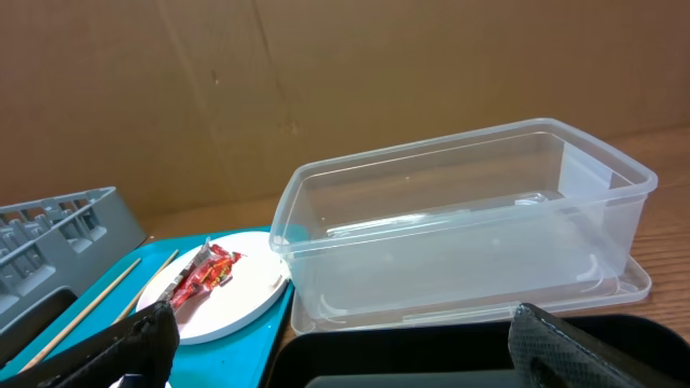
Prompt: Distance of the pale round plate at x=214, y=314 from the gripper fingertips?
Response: It measures 336 millimeters.

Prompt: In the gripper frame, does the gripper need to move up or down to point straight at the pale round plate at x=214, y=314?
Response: Move down.

